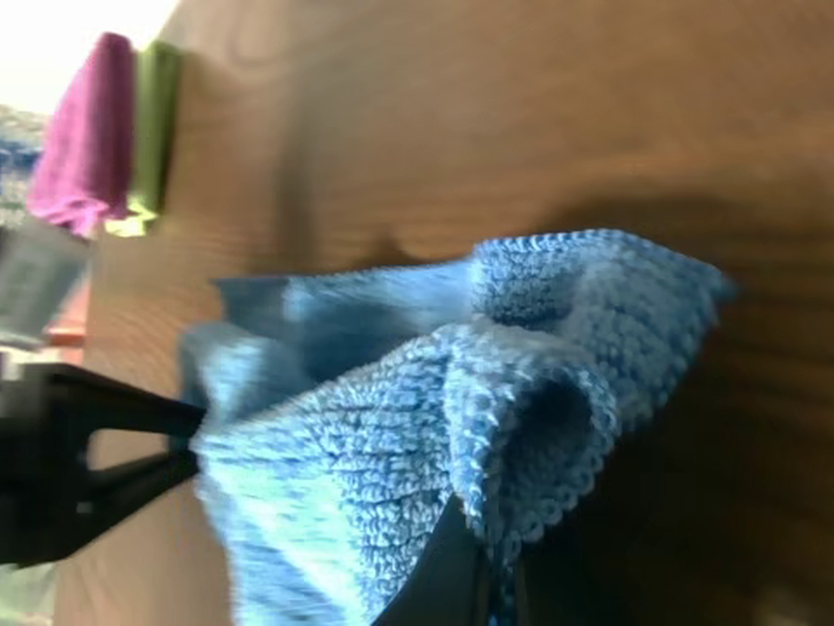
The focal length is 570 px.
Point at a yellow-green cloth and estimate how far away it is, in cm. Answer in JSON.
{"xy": [157, 61], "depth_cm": 45.2}
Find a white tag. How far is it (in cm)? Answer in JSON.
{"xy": [37, 270], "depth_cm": 19.4}
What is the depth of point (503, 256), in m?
0.121
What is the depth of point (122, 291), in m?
0.570
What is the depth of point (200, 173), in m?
0.370
